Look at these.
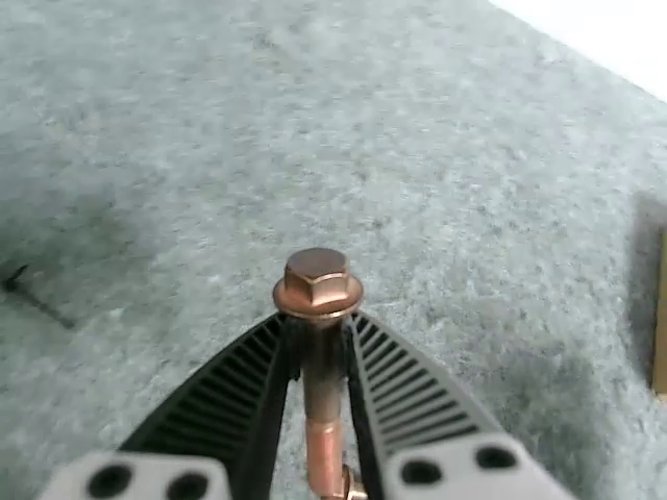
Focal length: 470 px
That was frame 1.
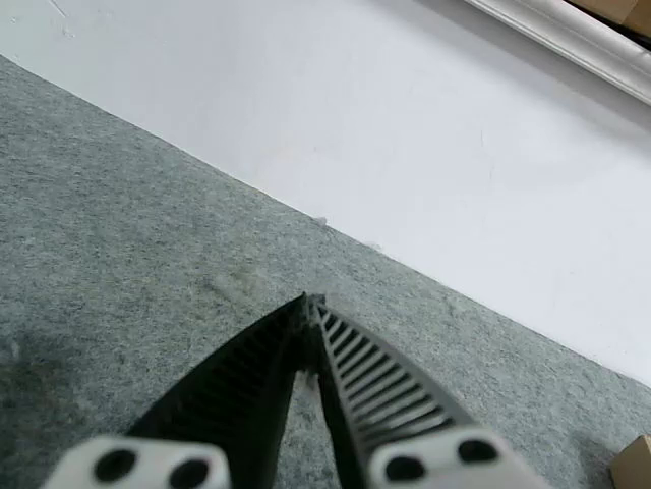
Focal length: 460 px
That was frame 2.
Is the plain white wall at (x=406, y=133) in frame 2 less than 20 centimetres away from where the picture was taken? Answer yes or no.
No.

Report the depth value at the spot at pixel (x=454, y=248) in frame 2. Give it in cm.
Roughly 47.4 centimetres.

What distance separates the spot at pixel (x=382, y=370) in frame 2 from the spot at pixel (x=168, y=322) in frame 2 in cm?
Roughly 21.2 centimetres.

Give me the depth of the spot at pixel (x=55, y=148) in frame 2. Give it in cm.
Roughly 37.4 centimetres.

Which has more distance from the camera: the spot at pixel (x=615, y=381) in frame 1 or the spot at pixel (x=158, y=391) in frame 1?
The spot at pixel (x=615, y=381) in frame 1.

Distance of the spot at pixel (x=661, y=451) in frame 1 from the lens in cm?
Roughly 28.3 centimetres.

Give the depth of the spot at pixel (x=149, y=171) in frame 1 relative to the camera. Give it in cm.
Roughly 25.9 centimetres.

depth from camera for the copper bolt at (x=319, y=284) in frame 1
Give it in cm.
Roughly 10.5 centimetres.

